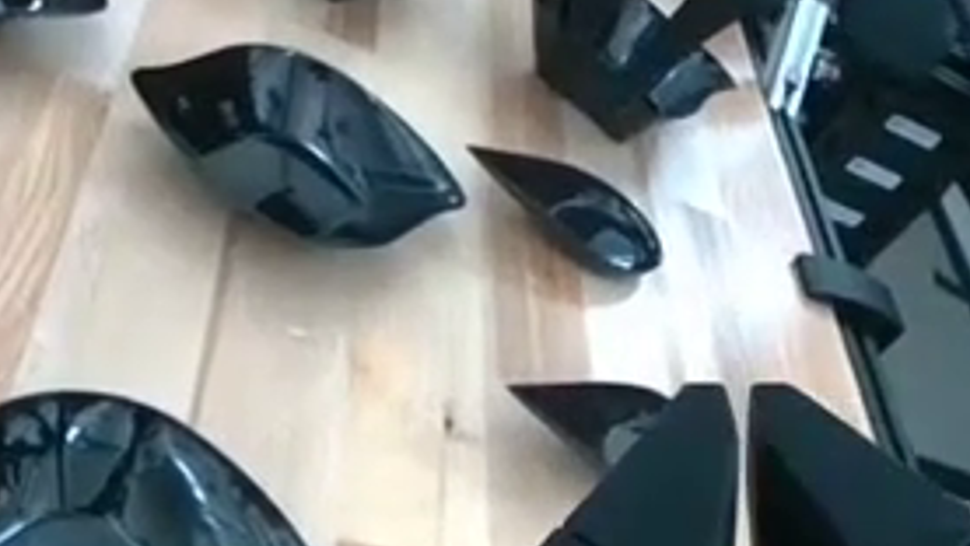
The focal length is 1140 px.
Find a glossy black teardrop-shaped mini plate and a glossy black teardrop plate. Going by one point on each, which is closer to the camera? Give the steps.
Glossy black teardrop-shaped mini plate: pixel (61, 537), depth ~ 24.5 cm
Glossy black teardrop plate: pixel (288, 134), depth ~ 36.0 cm
Compare the depths: 24.5 < 36.0
Closer to the camera: glossy black teardrop-shaped mini plate
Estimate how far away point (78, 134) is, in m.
0.354
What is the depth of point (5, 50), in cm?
36.0
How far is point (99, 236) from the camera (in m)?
0.333
